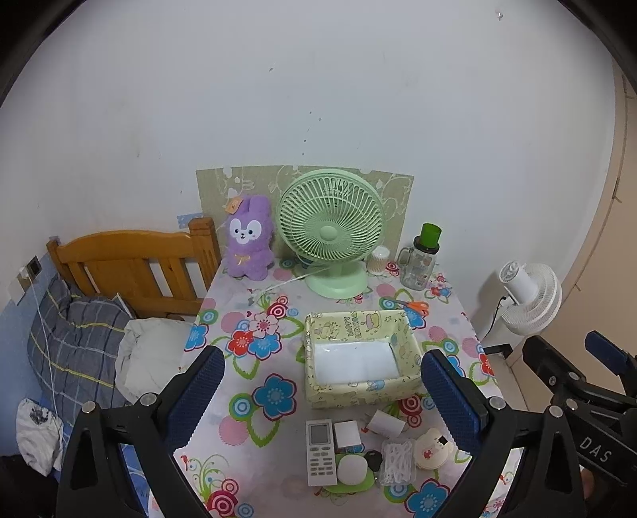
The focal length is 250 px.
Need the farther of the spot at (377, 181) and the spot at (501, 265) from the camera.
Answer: the spot at (501, 265)
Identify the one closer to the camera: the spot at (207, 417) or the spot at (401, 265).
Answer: the spot at (207, 417)
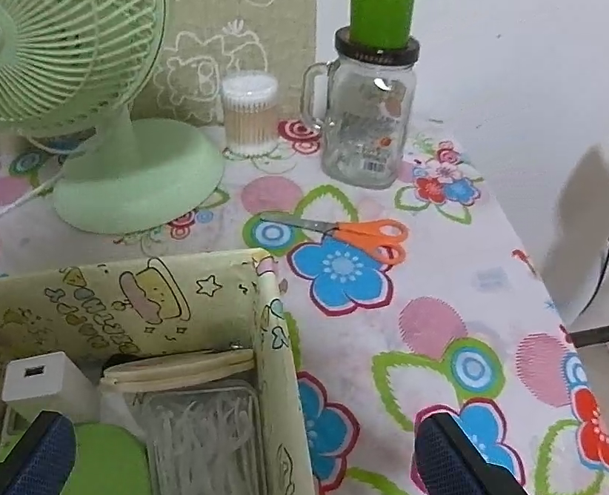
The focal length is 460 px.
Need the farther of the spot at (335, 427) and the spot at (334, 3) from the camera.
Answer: the spot at (334, 3)
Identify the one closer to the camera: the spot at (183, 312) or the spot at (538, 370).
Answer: the spot at (183, 312)
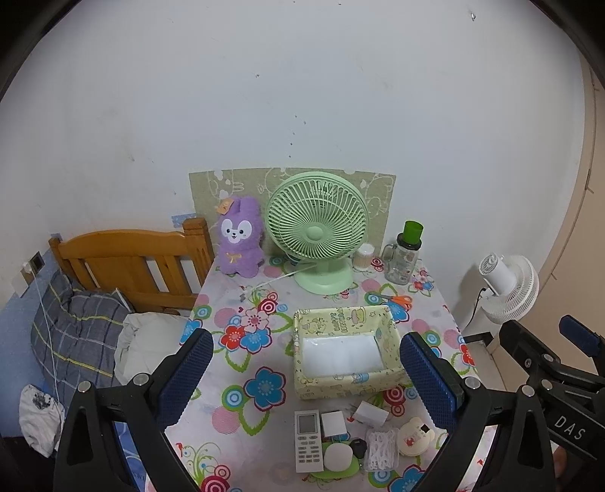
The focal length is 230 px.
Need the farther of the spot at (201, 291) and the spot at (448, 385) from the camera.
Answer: the spot at (201, 291)
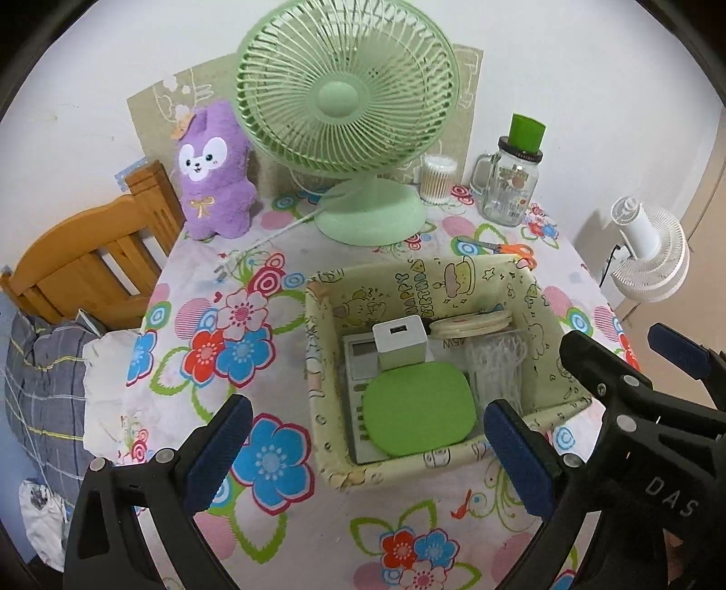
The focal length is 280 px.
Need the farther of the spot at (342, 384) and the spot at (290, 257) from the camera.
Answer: the spot at (290, 257)
